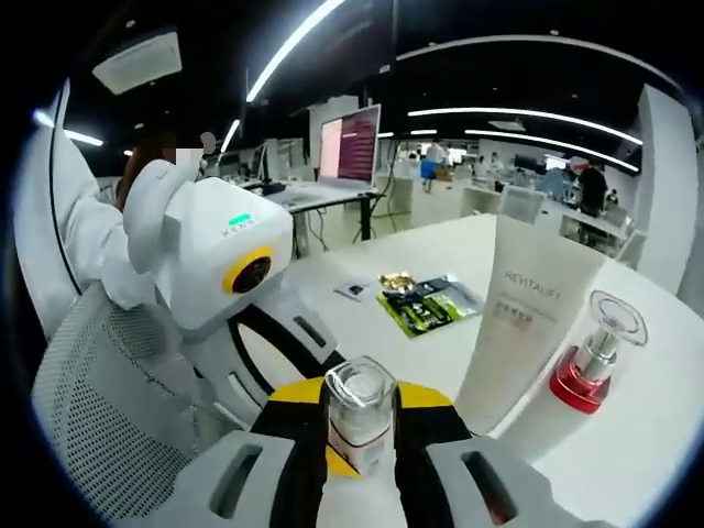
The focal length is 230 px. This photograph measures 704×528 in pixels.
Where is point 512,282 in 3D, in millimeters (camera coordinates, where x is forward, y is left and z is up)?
(103, -75, -3)

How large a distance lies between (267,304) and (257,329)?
21mm

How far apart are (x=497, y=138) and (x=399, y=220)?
11.683ft

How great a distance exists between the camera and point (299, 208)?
0.502m

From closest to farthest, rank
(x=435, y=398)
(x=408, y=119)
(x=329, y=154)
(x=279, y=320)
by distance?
(x=435, y=398) < (x=279, y=320) < (x=329, y=154) < (x=408, y=119)

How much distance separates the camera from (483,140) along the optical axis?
173.50 inches

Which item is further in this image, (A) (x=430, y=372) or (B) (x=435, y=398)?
(A) (x=430, y=372)

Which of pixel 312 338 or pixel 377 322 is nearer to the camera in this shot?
pixel 312 338

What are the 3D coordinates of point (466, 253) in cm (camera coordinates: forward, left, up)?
(55.2, -25.5, 5.6)

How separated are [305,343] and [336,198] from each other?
0.477 meters

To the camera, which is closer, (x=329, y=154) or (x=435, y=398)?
(x=435, y=398)

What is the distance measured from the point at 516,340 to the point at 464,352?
0.177 meters

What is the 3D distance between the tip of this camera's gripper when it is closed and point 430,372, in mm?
141

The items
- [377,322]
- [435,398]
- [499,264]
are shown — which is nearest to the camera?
[435,398]

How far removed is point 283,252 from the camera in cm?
10.8

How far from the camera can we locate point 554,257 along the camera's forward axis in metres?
0.081

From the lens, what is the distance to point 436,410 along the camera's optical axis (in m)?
0.074

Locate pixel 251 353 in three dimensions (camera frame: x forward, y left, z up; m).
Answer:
(0.265, 0.150, -0.102)

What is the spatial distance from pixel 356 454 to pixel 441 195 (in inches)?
113.39

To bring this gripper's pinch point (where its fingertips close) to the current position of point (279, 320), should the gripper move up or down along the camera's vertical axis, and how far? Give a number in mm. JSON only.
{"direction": "up", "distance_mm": 27}

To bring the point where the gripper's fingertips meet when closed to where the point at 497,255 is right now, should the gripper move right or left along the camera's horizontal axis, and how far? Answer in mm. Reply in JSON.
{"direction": "right", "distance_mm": 58}

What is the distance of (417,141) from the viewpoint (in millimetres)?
4627

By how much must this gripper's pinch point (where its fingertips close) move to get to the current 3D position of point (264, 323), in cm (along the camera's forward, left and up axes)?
(1.0, 7.7, 2.4)

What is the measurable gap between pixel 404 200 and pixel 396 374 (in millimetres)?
3816

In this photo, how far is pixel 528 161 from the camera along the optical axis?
150.49 inches

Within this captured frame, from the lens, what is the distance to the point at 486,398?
12.3cm

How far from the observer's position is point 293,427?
62 millimetres
